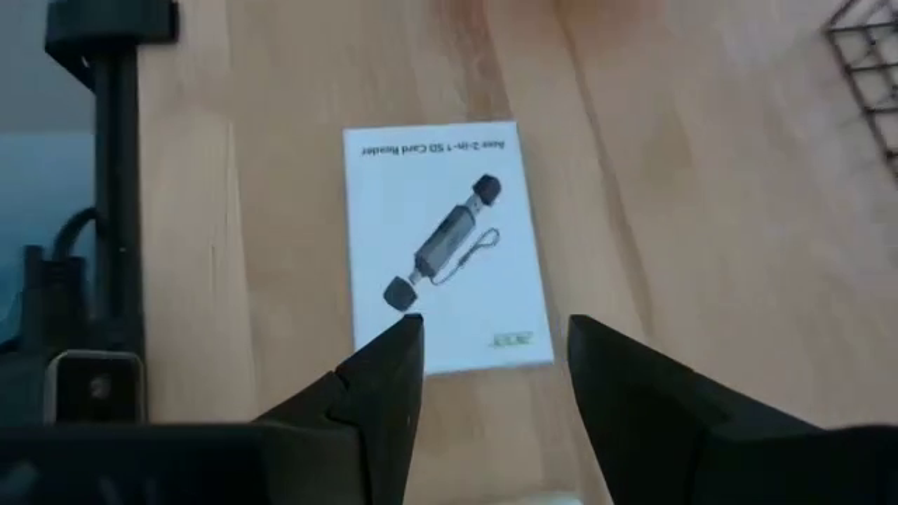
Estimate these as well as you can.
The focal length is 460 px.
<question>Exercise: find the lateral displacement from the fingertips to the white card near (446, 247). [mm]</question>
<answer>Maybe 12 mm left.</answer>
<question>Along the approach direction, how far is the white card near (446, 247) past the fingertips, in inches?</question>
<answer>3.9 in from the fingertips.</answer>
